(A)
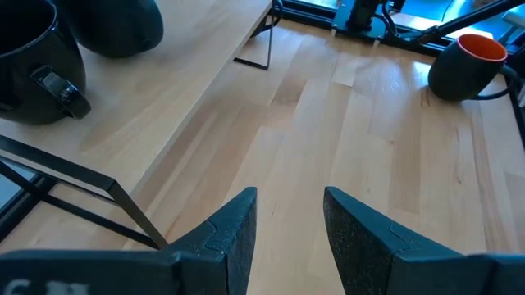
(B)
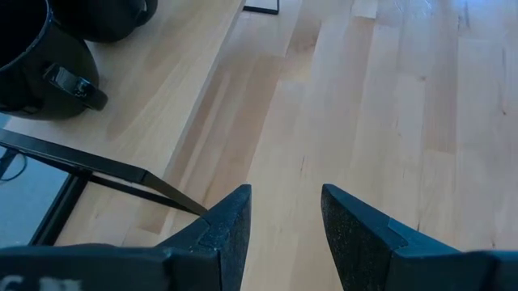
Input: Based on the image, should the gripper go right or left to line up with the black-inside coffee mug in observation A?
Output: left
